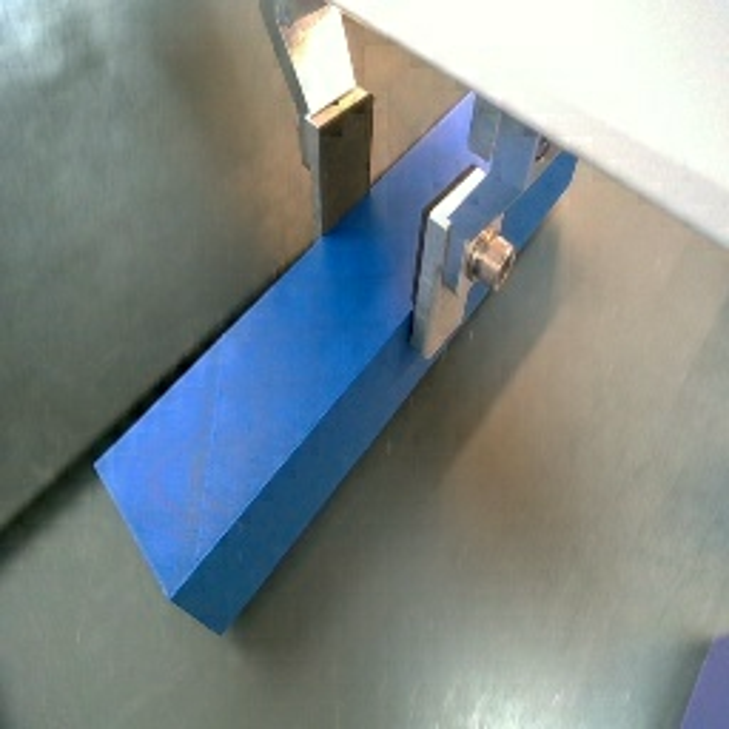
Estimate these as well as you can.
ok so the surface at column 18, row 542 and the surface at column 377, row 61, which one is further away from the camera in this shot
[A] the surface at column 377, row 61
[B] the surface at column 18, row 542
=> A
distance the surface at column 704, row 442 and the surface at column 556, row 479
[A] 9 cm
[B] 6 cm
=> B
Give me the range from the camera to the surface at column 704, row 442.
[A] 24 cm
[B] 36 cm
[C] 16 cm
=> C
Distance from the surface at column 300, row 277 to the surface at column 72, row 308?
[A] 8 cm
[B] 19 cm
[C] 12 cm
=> A
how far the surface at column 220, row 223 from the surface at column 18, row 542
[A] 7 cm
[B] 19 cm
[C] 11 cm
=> C
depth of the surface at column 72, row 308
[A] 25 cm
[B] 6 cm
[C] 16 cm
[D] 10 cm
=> C
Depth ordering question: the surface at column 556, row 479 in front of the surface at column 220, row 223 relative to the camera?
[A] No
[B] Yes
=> B
